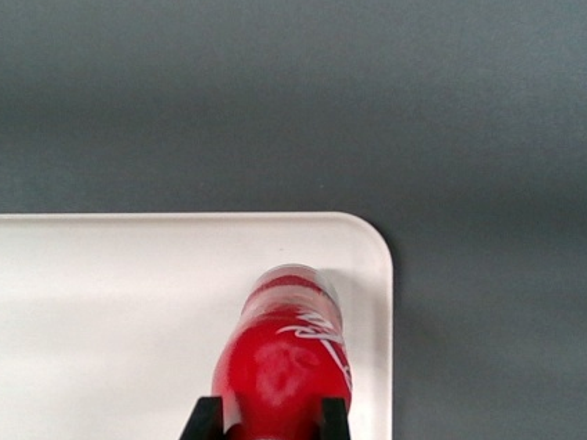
Please report the distance between the lens and the coke bottle located at 280,375. 160 mm
How far does pixel 511,417 lie from the point of view of this shot? 321 mm
Please tell me the depth of pixel 152,262 as seen from the camera. 336 mm
how far is it pixel 188,150 to the coke bottle located at 280,375 209 mm
Quick one: depth of pixel 510,220? 325 mm
Estimate the true distance between pixel 152,262 and pixel 510,220. 223 mm
i need the depth for pixel 188,150 338 mm
distance from camera to pixel 339,169? 332 mm
